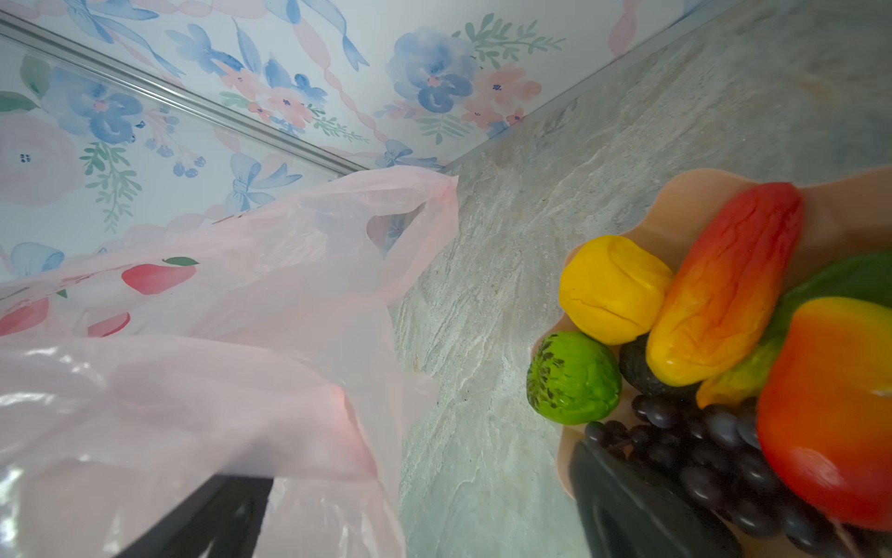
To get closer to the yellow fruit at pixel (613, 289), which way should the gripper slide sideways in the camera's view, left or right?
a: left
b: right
b: right
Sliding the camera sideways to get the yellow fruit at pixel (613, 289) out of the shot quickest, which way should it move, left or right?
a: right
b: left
b: left
